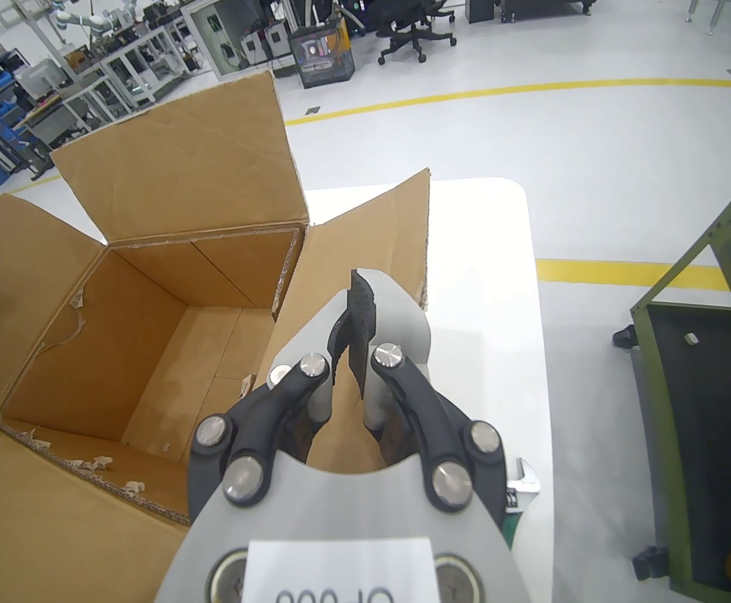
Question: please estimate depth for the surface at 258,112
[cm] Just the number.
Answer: 20.2

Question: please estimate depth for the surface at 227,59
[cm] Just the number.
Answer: 280.0

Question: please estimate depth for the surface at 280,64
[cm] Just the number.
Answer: 269.7

